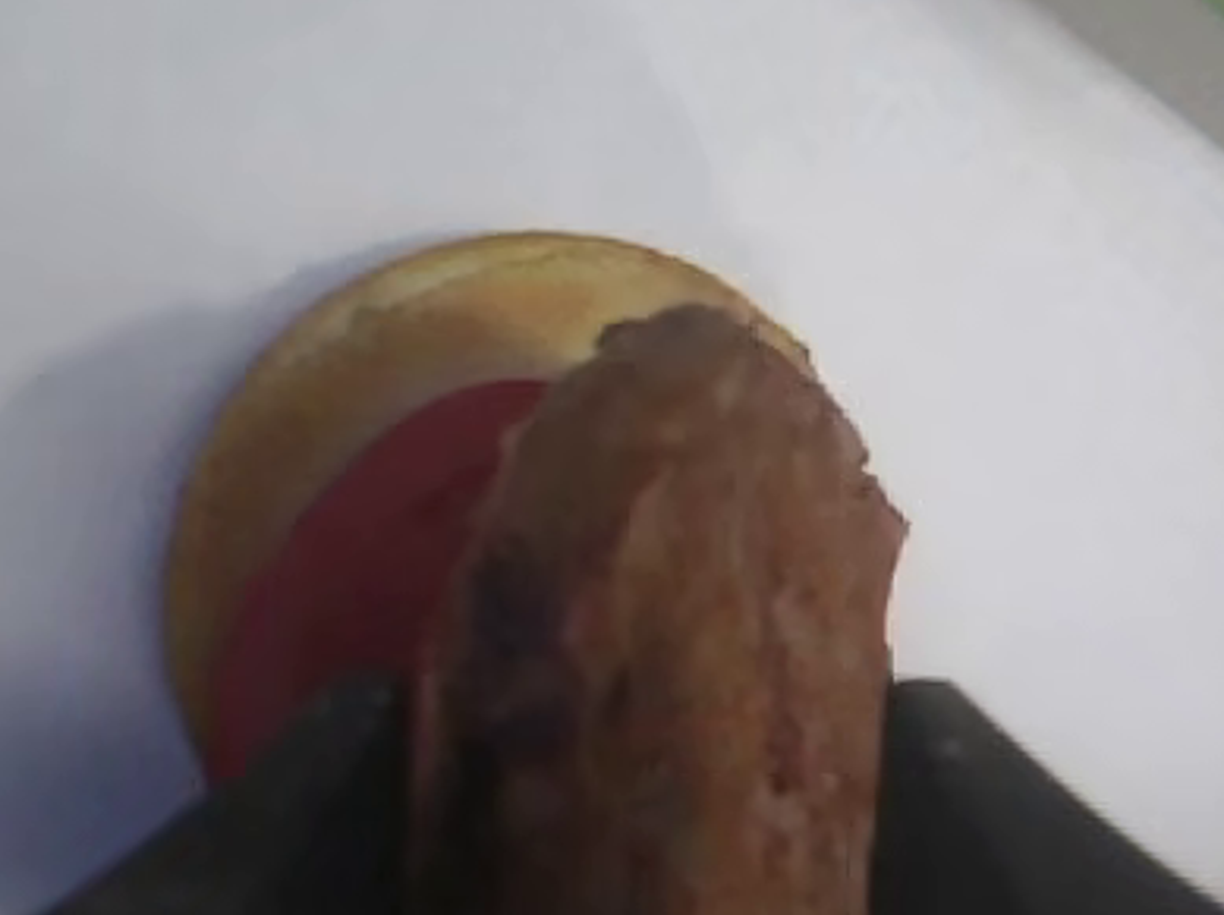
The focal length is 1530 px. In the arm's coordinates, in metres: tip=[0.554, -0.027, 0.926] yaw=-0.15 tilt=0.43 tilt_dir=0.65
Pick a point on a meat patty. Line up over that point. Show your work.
Meat patty: at (649, 885)
Going straight down, the gripper lands at: (651, 792)
Gap right in the image ≈ -0.006 m
Gap up in the image ≈ 0.000 m
Image right, in the arm's axes = (cos(yaw), sin(yaw)) = (cos(-0.15), sin(-0.15)) = (0.989, -0.149)
Image up, in the arm's axes = (-sin(yaw), cos(yaw)) = (0.149, 0.989)
Move = gap right × image right + gap up × image up = -0.006 × (0.989, -0.149) + 0.000 × (0.149, 0.989) = (-0.006, 0.001) m
Goal = tip + move = (0.554, -0.027) + (-0.006, 0.001) = (0.548, -0.026) m
Distance to move = √((-0.006)² + 0.001²) = 0.006 m
Lined up already (within 0.02 m)? 0.006 < 0.02, so yes
